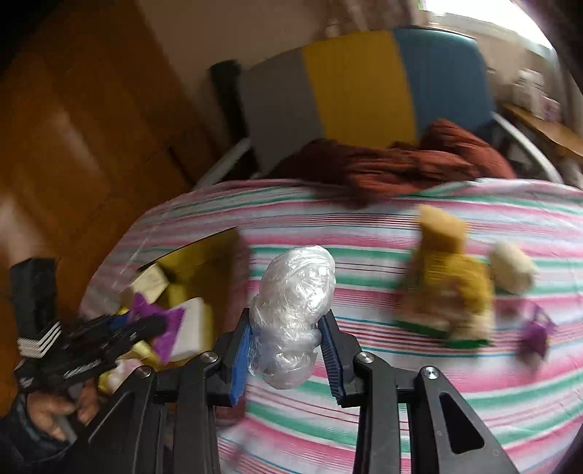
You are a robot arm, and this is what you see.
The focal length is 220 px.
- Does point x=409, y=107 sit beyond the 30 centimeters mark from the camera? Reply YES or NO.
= YES
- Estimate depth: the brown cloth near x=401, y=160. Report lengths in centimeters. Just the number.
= 32.6
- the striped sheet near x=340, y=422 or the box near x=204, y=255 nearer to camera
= striped sheet
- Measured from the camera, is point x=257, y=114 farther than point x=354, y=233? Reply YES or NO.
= YES
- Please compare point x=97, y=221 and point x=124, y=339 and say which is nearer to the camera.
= point x=124, y=339
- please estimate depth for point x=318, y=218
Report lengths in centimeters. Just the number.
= 36.7
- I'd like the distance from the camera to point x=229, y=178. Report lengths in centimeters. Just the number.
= 91.8
